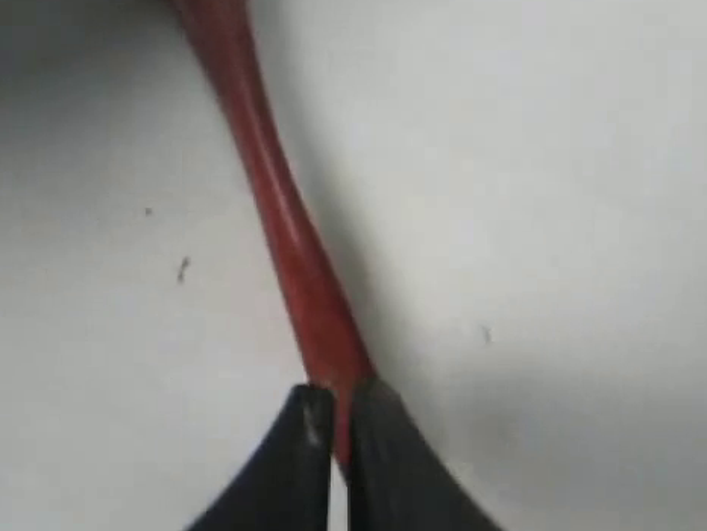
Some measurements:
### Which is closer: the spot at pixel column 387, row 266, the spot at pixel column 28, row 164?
The spot at pixel column 28, row 164

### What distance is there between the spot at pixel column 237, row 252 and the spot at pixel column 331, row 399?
47mm

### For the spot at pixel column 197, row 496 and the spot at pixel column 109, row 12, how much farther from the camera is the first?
31mm

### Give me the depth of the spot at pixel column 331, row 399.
108mm

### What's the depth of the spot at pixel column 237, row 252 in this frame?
145mm

